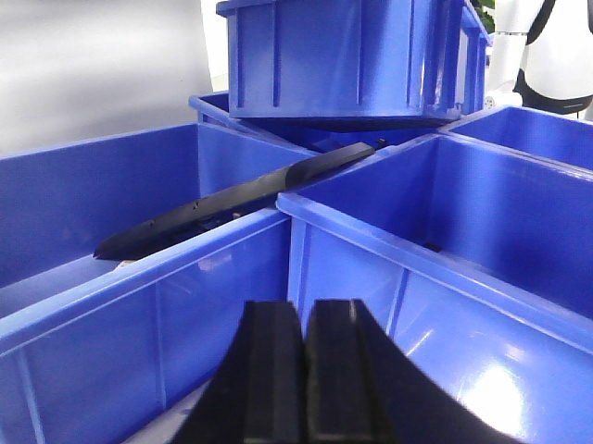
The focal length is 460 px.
* **range to pixel (263, 30) (mm):** 656
* **camera-to-pixel (379, 50) distance (mm):** 608
* **depth at pixel (165, 429) (mm):** 392
* **measured depth of pixel (318, 66) (mm):** 636
* **pixel (157, 276) distance from viewpoint (mm):** 352
* **pixel (217, 310) camera range (mm):** 425
